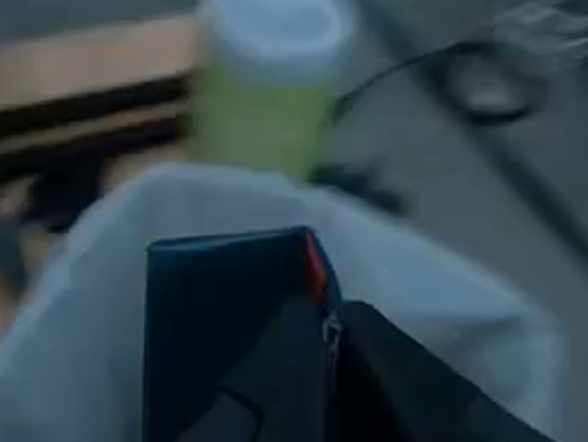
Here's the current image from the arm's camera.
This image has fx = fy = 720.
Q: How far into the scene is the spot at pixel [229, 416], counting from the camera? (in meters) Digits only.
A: 0.07
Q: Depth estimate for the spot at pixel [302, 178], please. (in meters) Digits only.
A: 0.60
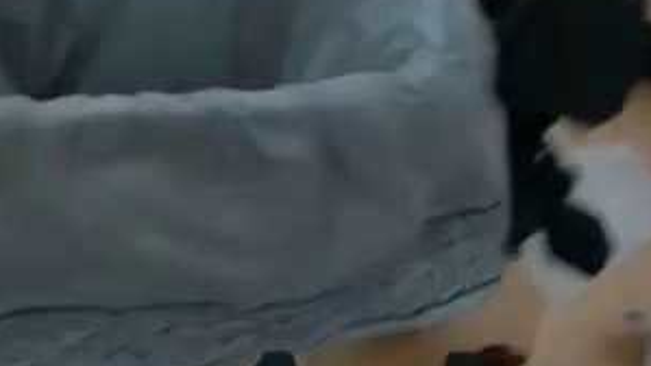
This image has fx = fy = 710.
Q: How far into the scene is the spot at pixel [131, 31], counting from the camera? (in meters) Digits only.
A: 0.33
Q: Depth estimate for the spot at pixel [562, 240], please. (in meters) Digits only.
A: 0.40
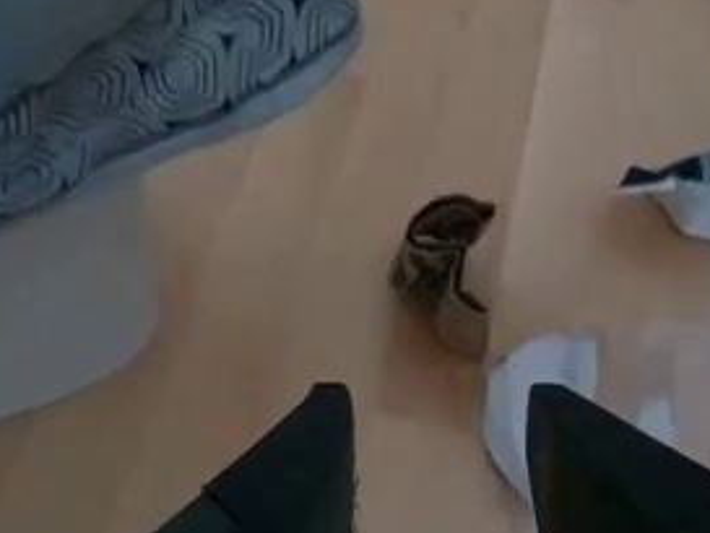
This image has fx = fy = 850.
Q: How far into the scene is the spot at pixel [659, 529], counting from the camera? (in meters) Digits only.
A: 0.07
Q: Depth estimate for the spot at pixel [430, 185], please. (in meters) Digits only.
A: 0.41
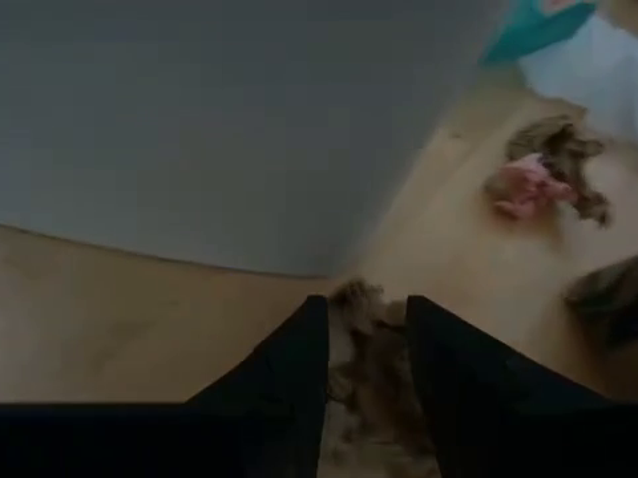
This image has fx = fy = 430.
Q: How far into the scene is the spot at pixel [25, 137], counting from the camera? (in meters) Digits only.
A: 0.12
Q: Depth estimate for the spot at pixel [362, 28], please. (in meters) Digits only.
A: 0.09
